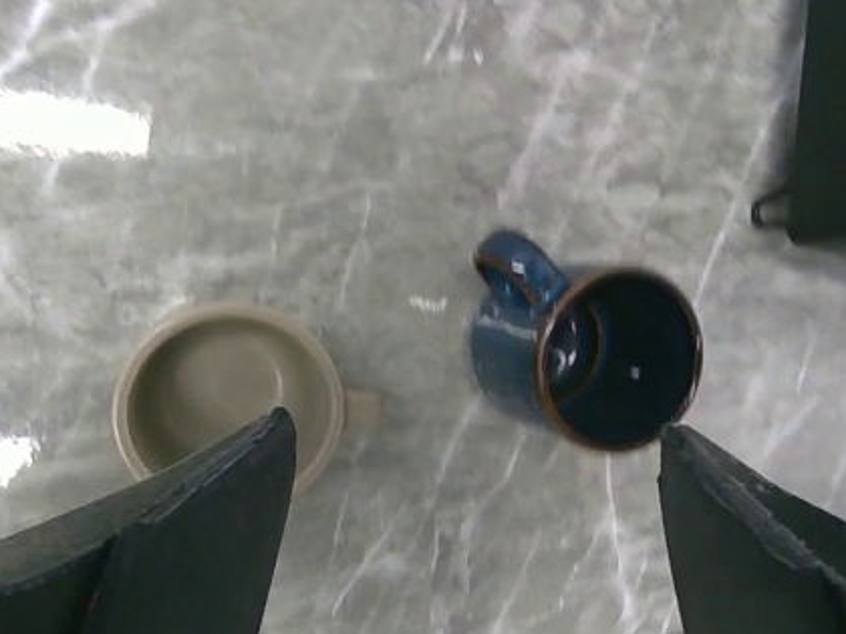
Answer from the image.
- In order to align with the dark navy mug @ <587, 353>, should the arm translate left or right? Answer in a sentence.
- To reach the dark navy mug @ <587, 353>, the hand has to go right.
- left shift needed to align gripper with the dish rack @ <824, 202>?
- no
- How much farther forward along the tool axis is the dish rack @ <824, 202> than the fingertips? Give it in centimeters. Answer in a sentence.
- Along where the gripper points, the separation between its tips and the dish rack @ <824, 202> is 17.6 centimeters.
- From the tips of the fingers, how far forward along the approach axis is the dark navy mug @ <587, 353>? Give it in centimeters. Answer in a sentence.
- To be level with the dark navy mug @ <587, 353>, the gripper must still advance 12.4 centimeters.
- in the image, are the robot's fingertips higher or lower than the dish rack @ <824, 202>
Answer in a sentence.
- In the image, the robot's fingertips appear lower than the dish rack @ <824, 202>.
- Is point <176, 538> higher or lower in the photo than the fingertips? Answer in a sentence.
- In the photo, point <176, 538> appears lower than the fingertips.
